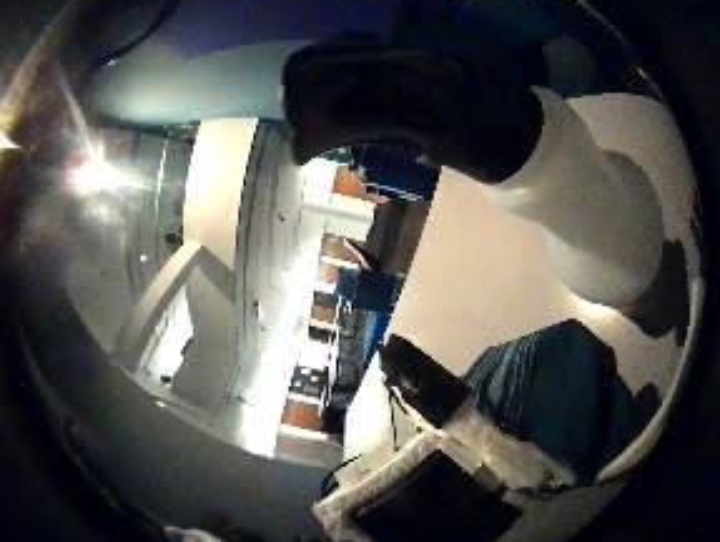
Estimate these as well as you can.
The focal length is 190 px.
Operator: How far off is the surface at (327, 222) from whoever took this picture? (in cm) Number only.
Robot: 624.5
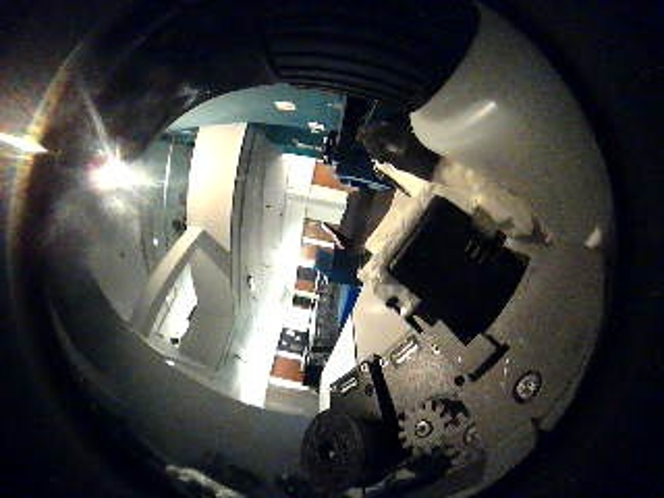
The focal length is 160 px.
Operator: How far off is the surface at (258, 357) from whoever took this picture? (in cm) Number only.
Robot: 520.2
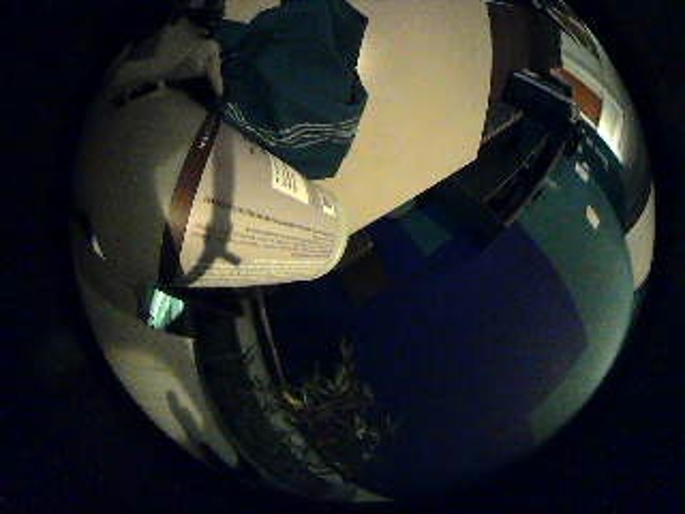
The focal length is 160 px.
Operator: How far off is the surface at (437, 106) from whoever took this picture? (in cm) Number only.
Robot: 34.1
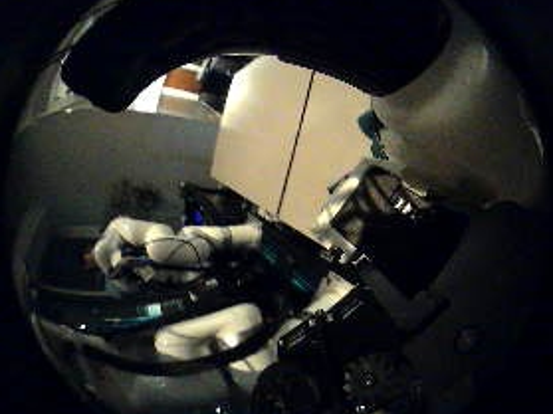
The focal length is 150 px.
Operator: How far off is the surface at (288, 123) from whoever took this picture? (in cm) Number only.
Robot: 47.7
